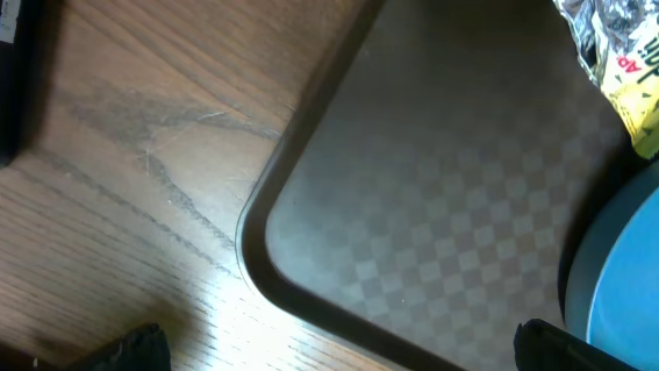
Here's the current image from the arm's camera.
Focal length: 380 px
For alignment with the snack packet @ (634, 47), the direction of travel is right.
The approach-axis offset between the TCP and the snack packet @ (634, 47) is 6.0 in.
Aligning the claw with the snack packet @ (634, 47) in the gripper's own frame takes 6.4 in to the right and 2.5 in up.
